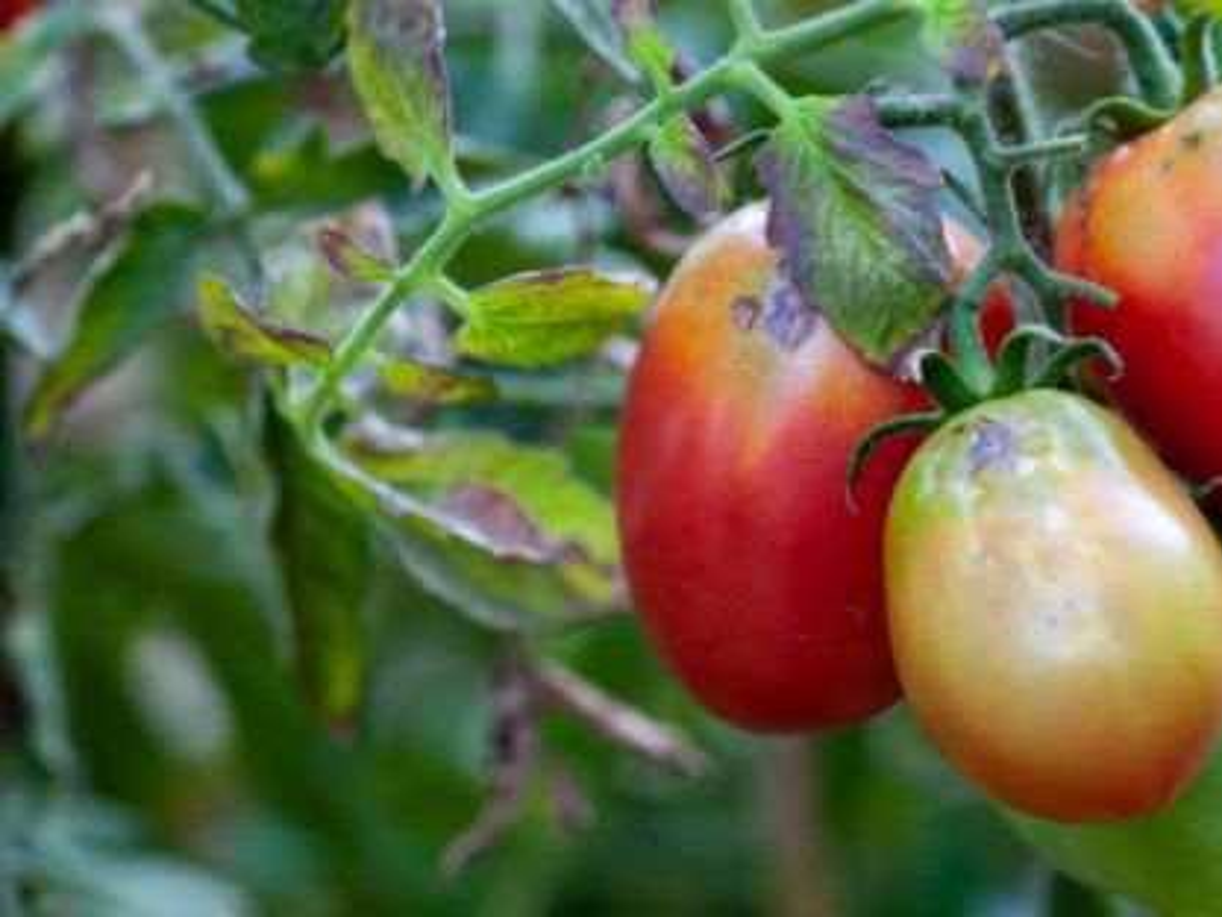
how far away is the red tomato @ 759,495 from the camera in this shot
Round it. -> approx. 51cm
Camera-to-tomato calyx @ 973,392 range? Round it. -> approx. 50cm
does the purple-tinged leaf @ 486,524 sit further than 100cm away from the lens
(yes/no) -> no
